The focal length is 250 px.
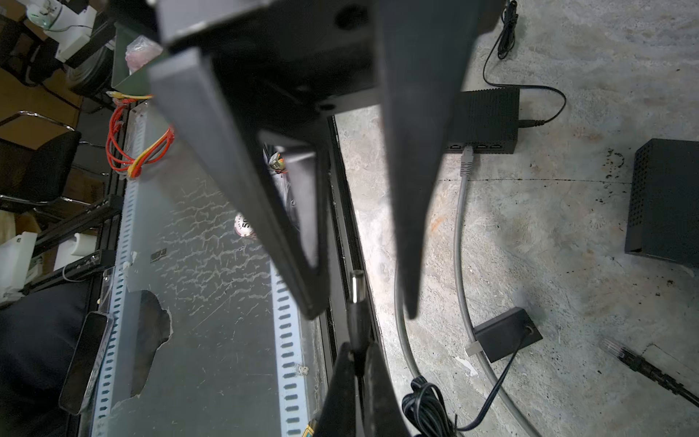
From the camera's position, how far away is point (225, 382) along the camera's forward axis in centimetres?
34.1

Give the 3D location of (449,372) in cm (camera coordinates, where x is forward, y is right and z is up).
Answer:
(25.4, 9.2, -15.2)

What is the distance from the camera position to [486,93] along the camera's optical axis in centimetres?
28.8

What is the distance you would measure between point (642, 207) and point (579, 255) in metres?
0.06

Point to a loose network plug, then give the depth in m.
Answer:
(619, 350), 0.206 m

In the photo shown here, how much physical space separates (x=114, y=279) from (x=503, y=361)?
67.5 centimetres

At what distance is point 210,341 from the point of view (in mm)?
367

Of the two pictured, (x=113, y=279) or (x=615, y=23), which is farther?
(x=113, y=279)

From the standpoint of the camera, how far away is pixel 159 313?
41.9 centimetres

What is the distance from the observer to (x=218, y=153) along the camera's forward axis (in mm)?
63

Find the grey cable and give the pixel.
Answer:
(460, 212)

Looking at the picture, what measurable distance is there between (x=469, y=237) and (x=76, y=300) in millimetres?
761

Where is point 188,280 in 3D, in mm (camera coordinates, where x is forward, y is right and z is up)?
(413, -289, -105)

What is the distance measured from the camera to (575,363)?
22.2cm

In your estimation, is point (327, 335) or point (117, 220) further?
point (117, 220)

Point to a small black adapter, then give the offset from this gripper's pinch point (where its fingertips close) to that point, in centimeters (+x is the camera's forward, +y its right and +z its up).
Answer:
(506, 335), offset (12.6, 13.2, -5.1)

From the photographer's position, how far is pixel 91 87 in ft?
3.86

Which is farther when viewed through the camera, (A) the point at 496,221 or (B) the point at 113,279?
(B) the point at 113,279

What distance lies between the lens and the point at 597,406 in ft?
0.69

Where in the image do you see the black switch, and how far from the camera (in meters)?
(485,110), 0.284 meters

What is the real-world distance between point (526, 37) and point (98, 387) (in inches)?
33.04
